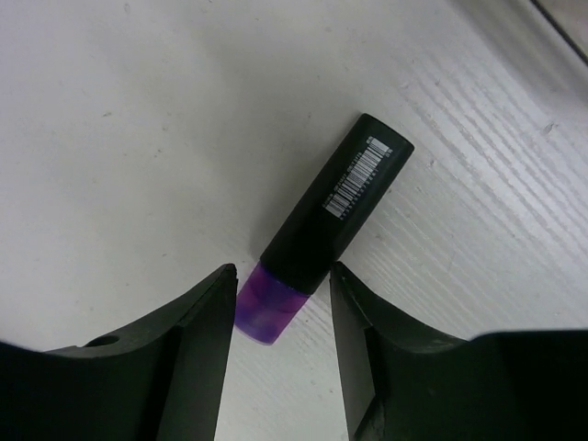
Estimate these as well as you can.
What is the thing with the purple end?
It is a dark cylinder with a barcode on it, possibly a marker.
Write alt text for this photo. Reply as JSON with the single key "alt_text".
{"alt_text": "A cylindrical object lying on a pale surface between two gripper fingers"}
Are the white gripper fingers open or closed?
Open, but they're black, not white.
Check the photo: how much farther is the spot at (481, 188) than the spot at (356, 365)? I need it in centimeters. Leave out the unit.
5
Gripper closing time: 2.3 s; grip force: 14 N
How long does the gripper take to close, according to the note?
The gripper takes 2.3 s to close.
I'd like to know the distance between the spot at (356, 365) and the marker @ (324, 230). I need it in centimeters. Leave out the unit.
6
